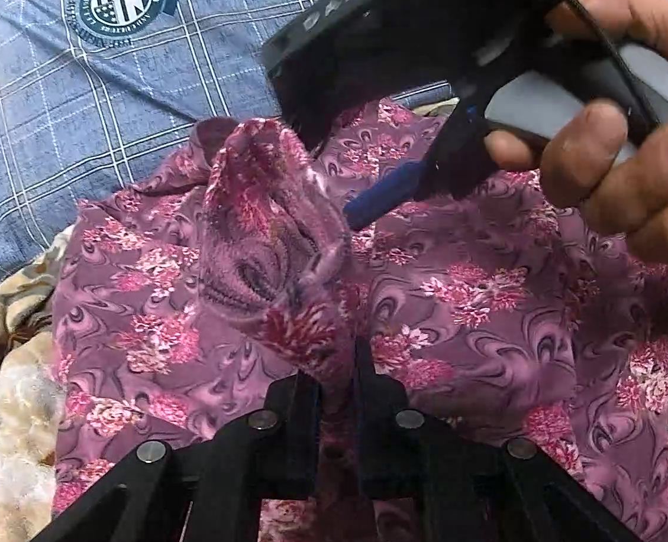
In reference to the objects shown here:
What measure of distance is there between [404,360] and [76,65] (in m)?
0.481

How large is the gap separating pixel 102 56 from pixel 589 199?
0.493 m

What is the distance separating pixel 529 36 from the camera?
86 mm

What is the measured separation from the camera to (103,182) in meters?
0.364

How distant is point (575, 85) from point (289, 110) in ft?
0.316

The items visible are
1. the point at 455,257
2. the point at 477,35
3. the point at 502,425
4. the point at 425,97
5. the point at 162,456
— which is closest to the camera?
the point at 162,456

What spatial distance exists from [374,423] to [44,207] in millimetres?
463

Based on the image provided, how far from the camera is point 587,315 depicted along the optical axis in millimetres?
178

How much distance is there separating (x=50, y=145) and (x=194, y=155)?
21.1 centimetres

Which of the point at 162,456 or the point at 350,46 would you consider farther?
the point at 350,46

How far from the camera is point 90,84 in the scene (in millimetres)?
327

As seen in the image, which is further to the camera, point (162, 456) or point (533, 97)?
point (533, 97)

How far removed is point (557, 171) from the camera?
0.097 metres

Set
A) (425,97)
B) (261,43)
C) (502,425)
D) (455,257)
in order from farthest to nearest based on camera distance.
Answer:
1. (425,97)
2. (261,43)
3. (455,257)
4. (502,425)

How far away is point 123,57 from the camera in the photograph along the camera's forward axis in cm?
33.2

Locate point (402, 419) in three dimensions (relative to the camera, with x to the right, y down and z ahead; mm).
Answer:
(16, 36, 82)

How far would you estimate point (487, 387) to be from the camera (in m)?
0.150

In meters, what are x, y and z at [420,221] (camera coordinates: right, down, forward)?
(0.066, -0.037, 0.270)

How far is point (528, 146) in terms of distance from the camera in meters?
0.106

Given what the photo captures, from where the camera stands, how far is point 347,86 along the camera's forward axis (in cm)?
10.6

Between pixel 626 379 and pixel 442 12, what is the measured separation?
7.97 inches

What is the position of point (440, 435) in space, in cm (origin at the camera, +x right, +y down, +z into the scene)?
(2.5, 3.8, 7.6)

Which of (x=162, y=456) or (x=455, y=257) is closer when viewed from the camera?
(x=162, y=456)
